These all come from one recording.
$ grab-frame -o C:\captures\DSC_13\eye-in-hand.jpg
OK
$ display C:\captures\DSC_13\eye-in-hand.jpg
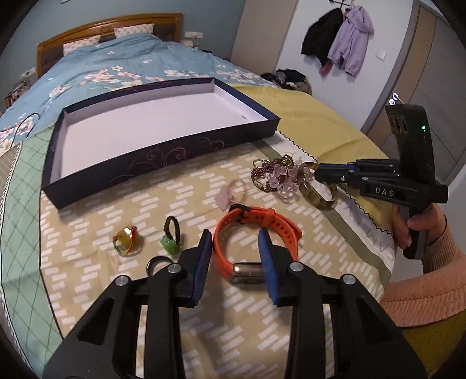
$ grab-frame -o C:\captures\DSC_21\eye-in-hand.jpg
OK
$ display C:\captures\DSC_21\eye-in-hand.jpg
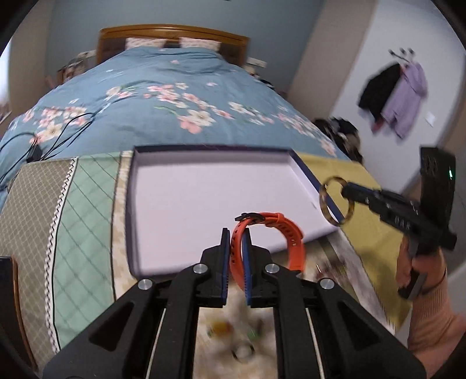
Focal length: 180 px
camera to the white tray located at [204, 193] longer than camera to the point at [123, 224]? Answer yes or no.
yes
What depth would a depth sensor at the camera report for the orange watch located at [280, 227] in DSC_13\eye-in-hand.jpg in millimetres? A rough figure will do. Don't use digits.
one hundred fifty-four millimetres
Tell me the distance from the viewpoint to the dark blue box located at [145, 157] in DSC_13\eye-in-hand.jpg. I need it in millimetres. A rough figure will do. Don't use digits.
one hundred fifty-eight millimetres
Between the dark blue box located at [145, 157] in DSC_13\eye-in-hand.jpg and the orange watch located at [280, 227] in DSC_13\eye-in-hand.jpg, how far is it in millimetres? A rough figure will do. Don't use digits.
one hundred forty-two millimetres
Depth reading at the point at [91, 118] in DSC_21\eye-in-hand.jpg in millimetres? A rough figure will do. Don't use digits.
four hundred forty-four millimetres
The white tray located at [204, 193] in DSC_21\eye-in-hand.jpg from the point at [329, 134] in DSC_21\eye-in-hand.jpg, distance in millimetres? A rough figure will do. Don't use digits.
one thousand six hundred fifty millimetres
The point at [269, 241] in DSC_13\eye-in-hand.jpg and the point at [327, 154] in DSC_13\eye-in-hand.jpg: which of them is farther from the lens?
the point at [327, 154] in DSC_13\eye-in-hand.jpg
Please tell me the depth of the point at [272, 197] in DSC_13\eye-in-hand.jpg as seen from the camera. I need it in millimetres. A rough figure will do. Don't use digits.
one hundred ninety millimetres
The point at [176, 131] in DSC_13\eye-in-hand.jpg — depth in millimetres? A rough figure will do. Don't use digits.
two hundred twenty-six millimetres
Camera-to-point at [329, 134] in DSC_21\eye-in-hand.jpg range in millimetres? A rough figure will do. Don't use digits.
one thousand five hundred one millimetres
